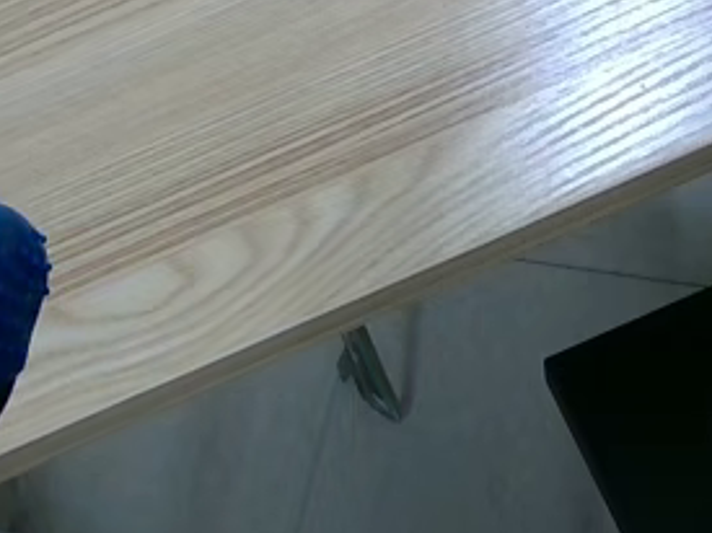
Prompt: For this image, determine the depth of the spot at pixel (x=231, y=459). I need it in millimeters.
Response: I'd say 1035mm.

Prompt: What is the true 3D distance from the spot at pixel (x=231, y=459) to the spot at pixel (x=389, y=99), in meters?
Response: Best guess: 0.792m.

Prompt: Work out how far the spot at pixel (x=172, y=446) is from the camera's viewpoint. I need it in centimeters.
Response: Approximately 105.3cm.

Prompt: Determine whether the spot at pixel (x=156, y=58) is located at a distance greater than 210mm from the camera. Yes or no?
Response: yes

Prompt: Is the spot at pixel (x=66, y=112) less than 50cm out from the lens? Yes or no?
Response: yes

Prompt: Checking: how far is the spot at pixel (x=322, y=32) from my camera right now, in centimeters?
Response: Roughly 30.7cm from the viewpoint.

